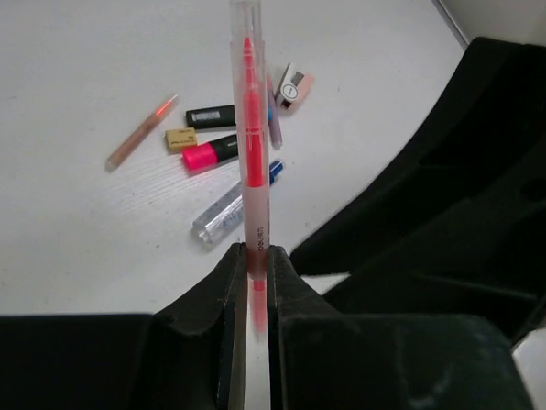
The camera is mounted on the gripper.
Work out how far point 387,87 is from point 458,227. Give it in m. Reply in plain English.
Point 387,87 and point 458,227 sit about 0.493 m from each other.

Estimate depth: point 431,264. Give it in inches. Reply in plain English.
Looking through the camera, point 431,264 is about 5.0 in away.

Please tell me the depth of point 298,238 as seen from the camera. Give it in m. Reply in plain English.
Point 298,238 lies at roughly 0.431 m from the camera.

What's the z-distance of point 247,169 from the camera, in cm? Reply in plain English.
Point 247,169 appears at a camera distance of 12.0 cm.

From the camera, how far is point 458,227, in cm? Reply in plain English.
Relative to the camera, point 458,227 sits at a depth of 12.0 cm.

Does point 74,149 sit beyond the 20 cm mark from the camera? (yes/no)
yes

